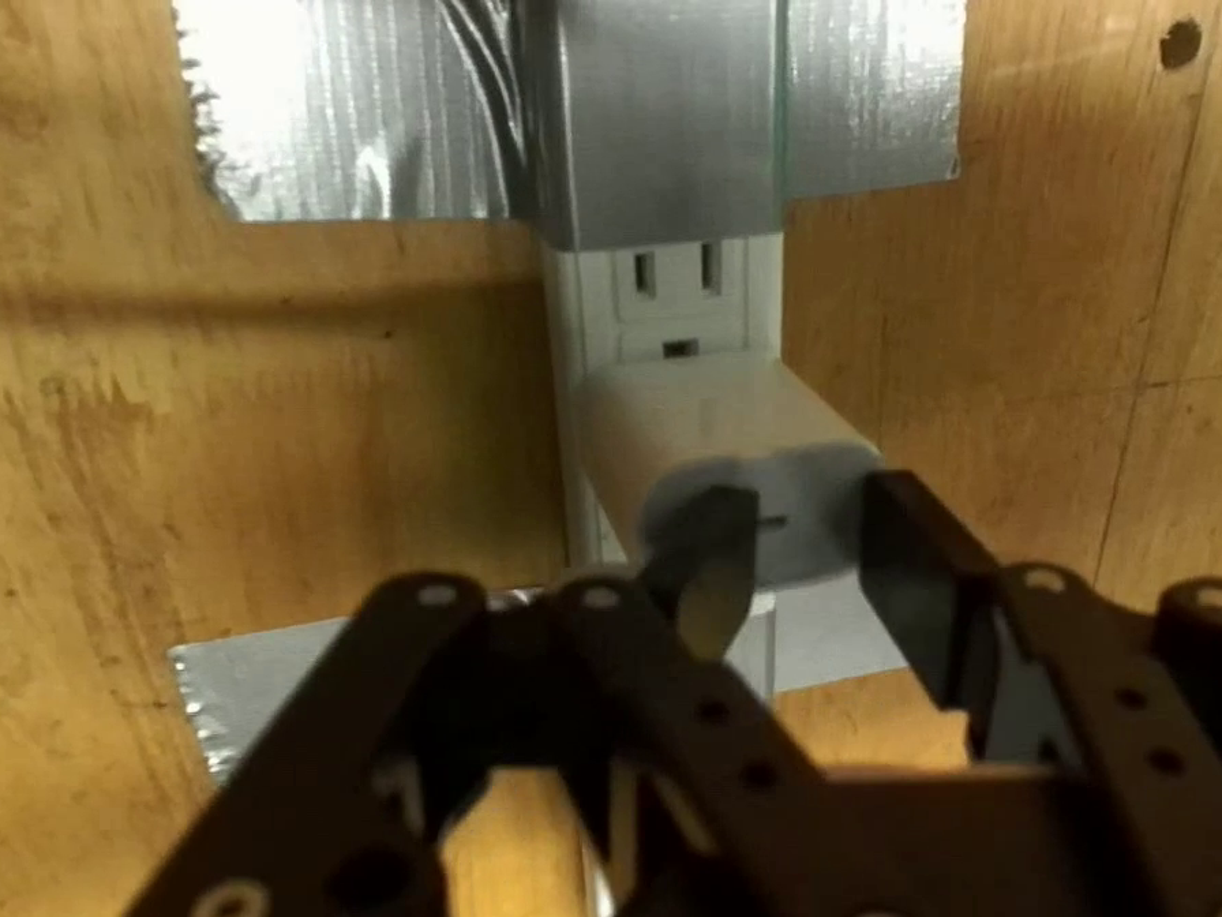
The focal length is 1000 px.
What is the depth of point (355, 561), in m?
0.23
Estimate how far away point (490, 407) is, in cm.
22.1
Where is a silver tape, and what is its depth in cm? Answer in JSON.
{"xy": [629, 120], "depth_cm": 17.4}
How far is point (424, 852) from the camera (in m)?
0.09
